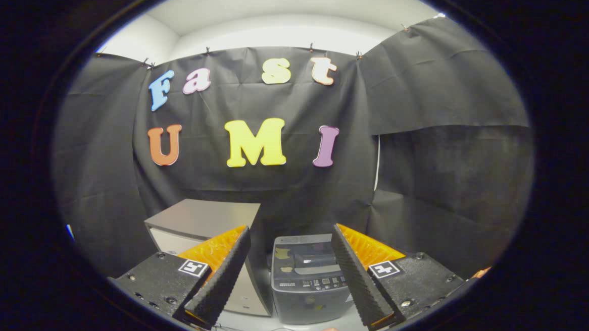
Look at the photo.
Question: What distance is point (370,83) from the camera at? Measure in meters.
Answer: About 0.718 meters.

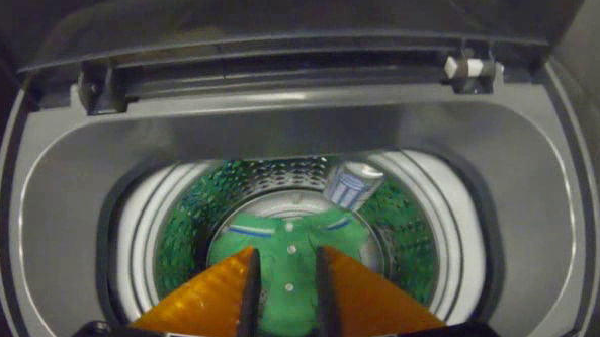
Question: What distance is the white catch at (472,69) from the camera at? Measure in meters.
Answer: About 0.163 meters.

